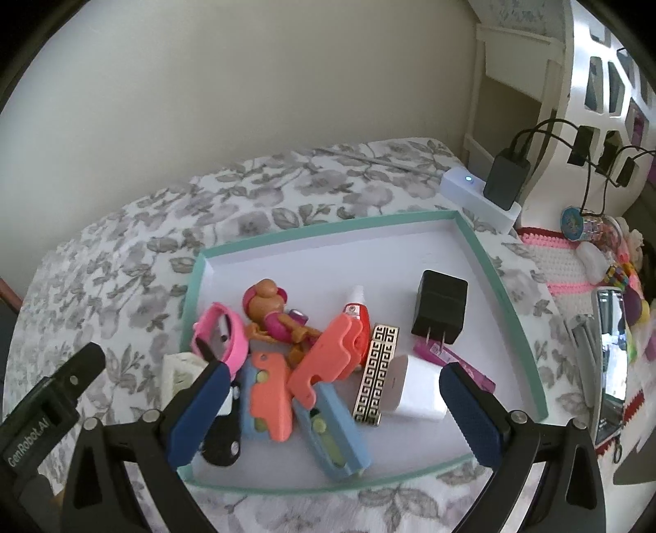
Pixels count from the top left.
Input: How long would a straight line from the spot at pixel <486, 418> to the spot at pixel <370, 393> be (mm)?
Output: 115 mm
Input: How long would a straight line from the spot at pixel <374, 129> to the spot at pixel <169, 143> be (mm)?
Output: 417 mm
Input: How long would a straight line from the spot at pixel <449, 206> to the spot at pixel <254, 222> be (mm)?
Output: 253 mm
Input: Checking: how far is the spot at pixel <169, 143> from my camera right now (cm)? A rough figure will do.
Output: 37 cm
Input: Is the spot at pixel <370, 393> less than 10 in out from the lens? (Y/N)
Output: Y
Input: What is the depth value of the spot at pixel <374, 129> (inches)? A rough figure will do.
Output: 17 in
